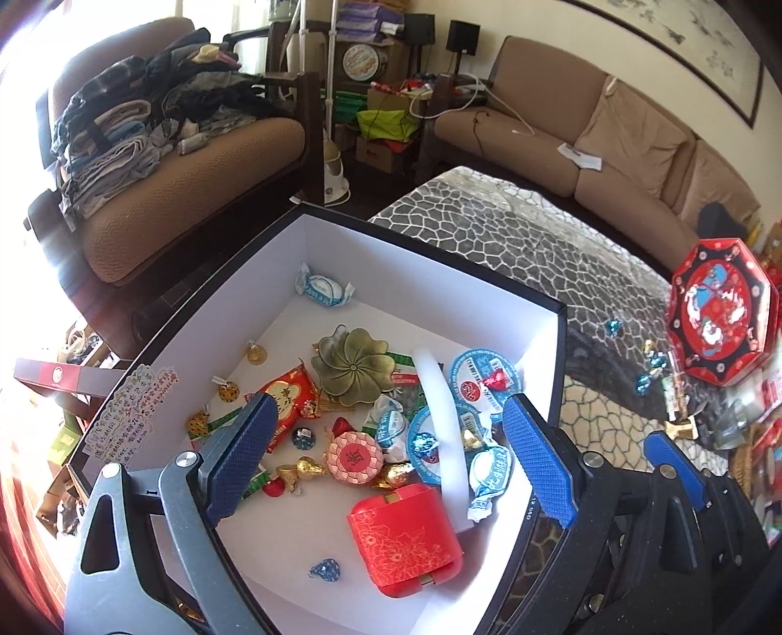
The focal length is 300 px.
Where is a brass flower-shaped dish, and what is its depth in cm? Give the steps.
Pixel: (354, 367)
Edge pixels: (338, 327), (371, 402)
Size in pixels = √((371 − 338)² + (402 − 327)²) = 82 px
Actual size ≈ 8.3 cm
Depth = focal length × actual size / size in pixels = 300 × 8.3 / 82 = 30.4 cm
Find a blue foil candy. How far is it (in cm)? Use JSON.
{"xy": [327, 569], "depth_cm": 17.2}
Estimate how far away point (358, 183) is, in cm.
136.5
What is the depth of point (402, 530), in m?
0.152
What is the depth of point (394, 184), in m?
1.380
